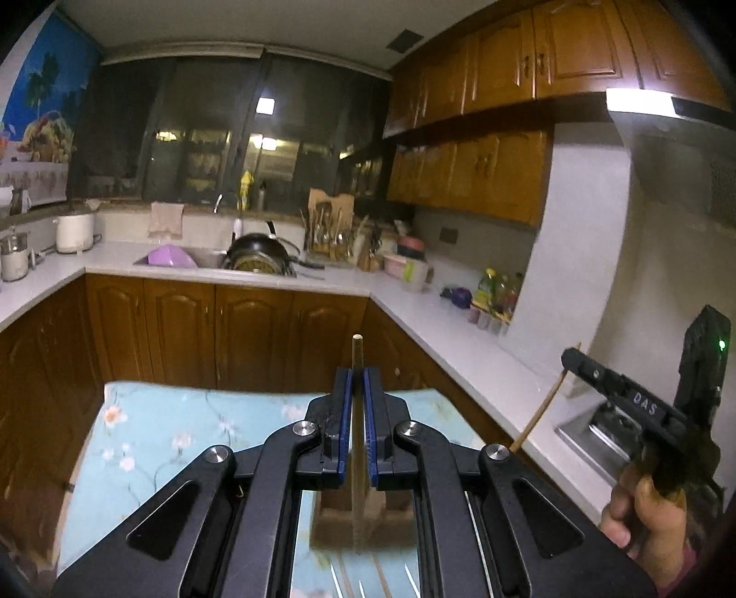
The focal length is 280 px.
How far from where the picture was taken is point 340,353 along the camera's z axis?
1.427 meters

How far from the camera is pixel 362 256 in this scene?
1722 mm

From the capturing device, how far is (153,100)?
1178mm

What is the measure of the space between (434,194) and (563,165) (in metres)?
0.725

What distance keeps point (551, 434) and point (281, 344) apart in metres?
1.153

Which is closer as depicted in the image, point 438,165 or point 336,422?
point 336,422

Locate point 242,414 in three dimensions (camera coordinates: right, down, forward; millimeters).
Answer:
(-219, 219, 495)

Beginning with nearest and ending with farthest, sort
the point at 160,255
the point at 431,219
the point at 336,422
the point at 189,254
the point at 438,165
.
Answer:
the point at 336,422 < the point at 160,255 < the point at 438,165 < the point at 189,254 < the point at 431,219

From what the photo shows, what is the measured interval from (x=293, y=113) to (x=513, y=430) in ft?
6.582

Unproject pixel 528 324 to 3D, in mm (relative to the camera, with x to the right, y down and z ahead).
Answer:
(605, 79, 849)

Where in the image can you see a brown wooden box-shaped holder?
(368, 514)

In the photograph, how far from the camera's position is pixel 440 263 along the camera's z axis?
1.717 meters

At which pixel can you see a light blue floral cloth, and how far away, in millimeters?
(152, 428), 380 millimeters

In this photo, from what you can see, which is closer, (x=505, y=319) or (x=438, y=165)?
(x=505, y=319)

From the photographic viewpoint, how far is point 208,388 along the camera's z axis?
126.9cm

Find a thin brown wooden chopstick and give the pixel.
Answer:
(356, 354)

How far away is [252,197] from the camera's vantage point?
1564mm

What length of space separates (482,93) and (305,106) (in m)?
1.216

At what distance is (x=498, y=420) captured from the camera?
1.858 ft

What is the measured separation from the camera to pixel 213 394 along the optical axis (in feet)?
1.704
